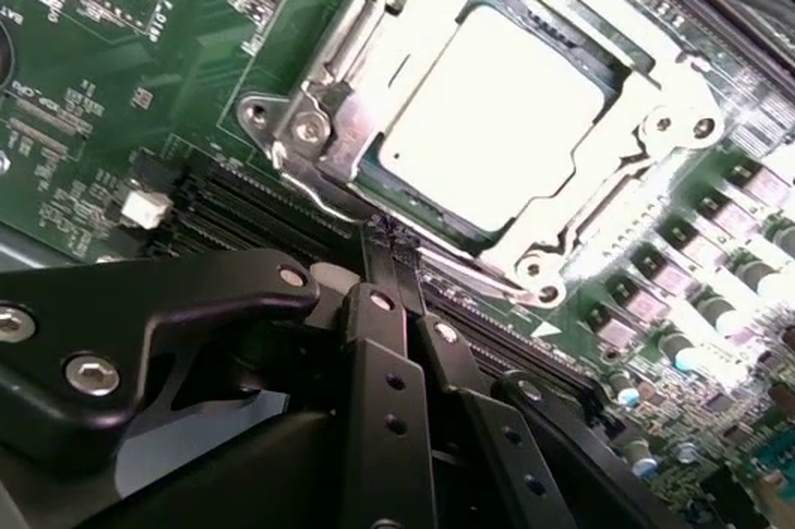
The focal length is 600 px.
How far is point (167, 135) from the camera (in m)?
0.147
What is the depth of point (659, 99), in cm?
13.6
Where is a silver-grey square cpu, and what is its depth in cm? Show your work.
Location: (506, 104)
Endpoints: (441, 206), (551, 49)
Span in pixels = √((551 - 441)² + (206 - 49)²) = 192 px
Real span ≈ 4.2 cm
Distance from the camera = focal length · real span / span in pixels = 600 · 4.2 / 192 = 13.1 cm
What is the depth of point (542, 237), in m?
0.153
